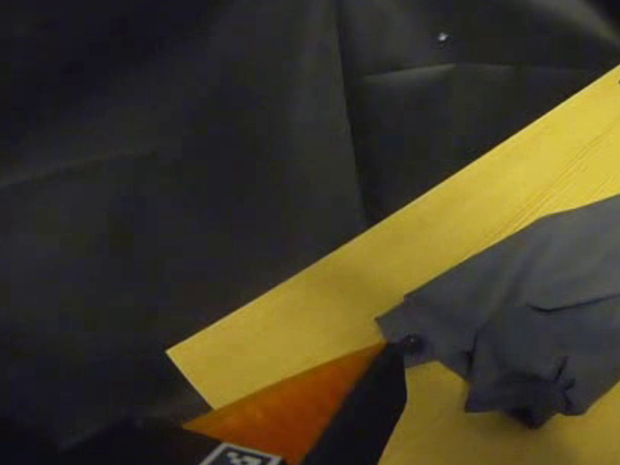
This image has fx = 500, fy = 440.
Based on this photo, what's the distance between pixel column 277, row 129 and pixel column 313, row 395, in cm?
Approx. 62.6 centimeters
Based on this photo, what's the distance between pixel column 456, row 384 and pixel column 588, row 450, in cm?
Approx. 8.8 centimeters
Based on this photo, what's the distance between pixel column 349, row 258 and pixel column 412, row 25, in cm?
Approx. 47.3 centimeters
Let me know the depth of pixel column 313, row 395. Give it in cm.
Approx. 13.5 centimeters
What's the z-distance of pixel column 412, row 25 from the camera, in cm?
Approx. 64.9 centimeters
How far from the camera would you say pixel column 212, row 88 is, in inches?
Approx. 25.3 inches
